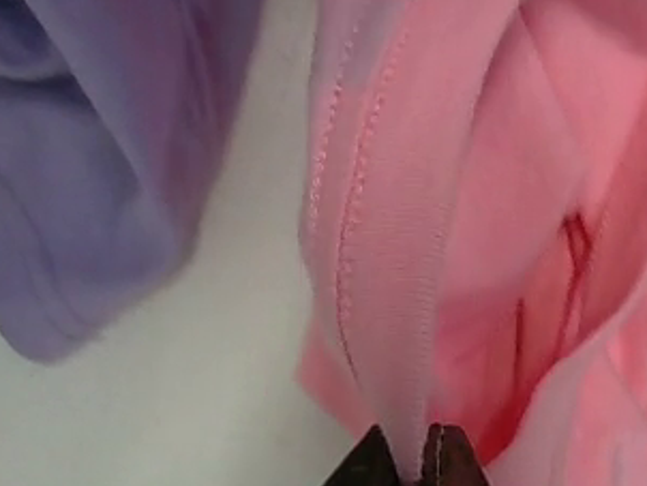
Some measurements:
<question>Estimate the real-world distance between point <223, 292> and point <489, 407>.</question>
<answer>8.1 centimeters</answer>
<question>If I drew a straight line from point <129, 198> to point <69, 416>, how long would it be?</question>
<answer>7.2 centimeters</answer>
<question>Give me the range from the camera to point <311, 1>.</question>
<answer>22.4 centimeters</answer>
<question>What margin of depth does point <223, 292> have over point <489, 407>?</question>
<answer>3.6 centimeters</answer>
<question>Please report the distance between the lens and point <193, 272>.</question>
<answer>23.7 centimeters</answer>
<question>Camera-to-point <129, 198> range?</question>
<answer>21.6 centimeters</answer>
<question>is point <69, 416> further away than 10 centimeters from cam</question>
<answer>Yes</answer>
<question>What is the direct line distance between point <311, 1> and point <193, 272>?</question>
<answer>7.8 centimeters</answer>
